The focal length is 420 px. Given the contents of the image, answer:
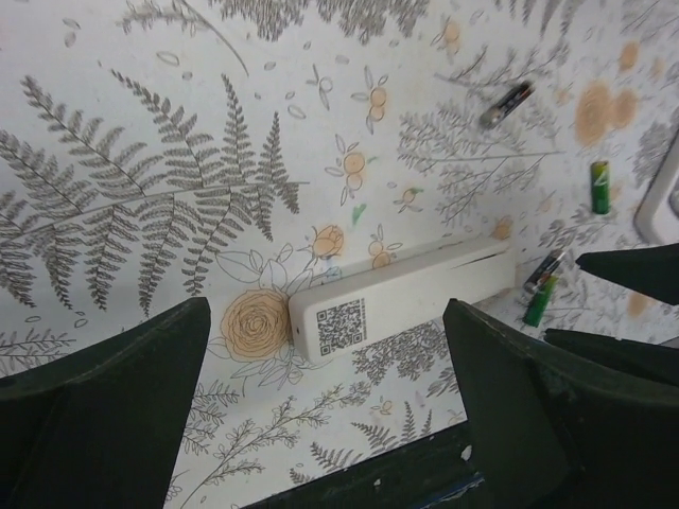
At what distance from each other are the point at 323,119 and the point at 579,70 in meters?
0.209

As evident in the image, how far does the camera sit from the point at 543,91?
10.96 inches

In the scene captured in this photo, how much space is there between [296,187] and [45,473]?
0.532 ft

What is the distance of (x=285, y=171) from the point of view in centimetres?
20.4

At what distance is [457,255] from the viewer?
0.824 ft

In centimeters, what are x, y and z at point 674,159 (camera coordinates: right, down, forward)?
(30.8, -8.9, 36.9)

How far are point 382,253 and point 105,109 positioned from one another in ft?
0.510

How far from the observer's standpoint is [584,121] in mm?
307

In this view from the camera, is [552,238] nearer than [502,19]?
No

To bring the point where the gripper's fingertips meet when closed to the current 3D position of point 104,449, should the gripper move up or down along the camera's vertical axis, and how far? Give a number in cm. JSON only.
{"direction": "down", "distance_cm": 1.9}

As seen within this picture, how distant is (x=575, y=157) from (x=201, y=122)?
27.7 centimetres

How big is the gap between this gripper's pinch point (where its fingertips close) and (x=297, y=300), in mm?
64

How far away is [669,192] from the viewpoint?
0.365 m

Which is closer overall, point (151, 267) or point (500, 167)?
point (151, 267)

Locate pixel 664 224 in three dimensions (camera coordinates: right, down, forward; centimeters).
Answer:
(30.5, -3.1, 37.5)

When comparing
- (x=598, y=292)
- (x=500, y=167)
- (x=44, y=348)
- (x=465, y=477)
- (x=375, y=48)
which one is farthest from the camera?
(x=598, y=292)

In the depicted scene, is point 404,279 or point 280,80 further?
point 404,279

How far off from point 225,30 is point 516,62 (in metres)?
0.184

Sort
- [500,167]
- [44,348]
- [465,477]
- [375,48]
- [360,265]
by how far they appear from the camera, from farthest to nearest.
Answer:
[465,477] → [500,167] → [360,265] → [375,48] → [44,348]

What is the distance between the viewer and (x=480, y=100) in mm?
253

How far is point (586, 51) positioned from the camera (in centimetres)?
29.0

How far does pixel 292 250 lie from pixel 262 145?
0.055 metres

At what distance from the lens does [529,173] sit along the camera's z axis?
0.292 metres

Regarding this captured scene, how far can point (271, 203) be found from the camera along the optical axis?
204 millimetres

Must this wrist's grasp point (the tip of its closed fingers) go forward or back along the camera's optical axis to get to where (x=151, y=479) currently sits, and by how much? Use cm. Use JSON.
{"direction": "back", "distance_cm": 4.8}

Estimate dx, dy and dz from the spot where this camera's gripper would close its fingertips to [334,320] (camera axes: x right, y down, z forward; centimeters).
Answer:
(0.3, 1.4, 6.4)

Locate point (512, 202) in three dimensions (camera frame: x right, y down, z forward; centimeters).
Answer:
(12.7, -3.9, 29.1)
